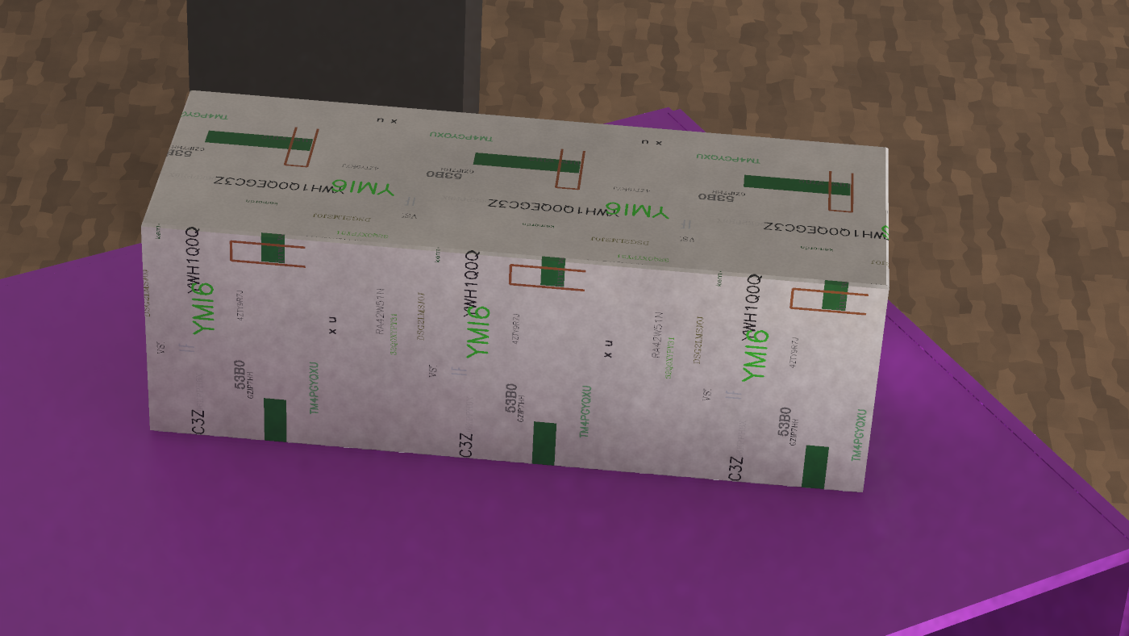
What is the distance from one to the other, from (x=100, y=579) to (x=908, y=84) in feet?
7.744

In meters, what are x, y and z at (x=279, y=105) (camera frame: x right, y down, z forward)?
(-0.085, -0.063, 0.895)

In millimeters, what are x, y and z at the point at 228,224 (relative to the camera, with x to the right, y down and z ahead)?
(-94, -26, 842)

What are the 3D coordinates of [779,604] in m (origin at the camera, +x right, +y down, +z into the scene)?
(0.059, 0.079, 0.832)

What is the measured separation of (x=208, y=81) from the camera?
100.84 inches

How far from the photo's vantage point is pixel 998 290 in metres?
2.814

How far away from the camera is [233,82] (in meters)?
2.561

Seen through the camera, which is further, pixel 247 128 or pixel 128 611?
pixel 247 128

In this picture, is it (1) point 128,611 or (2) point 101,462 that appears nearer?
(1) point 128,611

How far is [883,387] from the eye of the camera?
0.917 metres

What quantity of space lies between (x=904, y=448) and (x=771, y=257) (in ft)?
0.286

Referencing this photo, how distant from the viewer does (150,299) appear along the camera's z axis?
2.805ft

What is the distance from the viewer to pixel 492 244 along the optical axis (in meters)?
0.840

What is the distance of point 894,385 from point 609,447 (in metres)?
0.101

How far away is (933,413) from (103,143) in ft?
7.001

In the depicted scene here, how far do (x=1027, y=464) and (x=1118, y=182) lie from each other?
2137mm

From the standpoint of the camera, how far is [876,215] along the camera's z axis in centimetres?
86.0

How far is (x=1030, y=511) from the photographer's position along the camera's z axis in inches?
34.27

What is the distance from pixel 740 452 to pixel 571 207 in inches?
3.39

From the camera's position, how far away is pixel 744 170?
0.877 m
